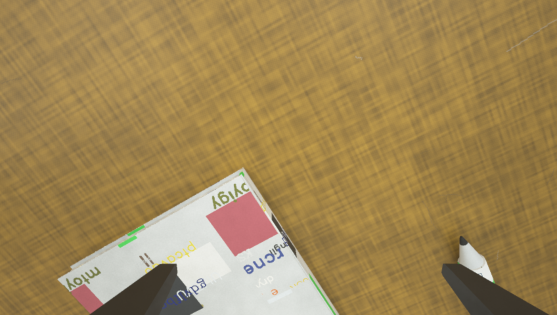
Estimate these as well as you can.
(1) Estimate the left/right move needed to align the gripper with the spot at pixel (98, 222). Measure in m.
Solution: 0.136 m left to line up with the spot at pixel (98, 222).
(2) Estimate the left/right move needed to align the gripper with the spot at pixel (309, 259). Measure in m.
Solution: 0.012 m right to line up with the spot at pixel (309, 259).
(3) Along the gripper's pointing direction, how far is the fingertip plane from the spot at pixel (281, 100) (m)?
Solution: Around 0.103 m forward.
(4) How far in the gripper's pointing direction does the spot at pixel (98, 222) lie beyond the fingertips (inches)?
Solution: Still 3.9 in.
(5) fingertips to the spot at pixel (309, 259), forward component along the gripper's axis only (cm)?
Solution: That'd be 10.4 cm.
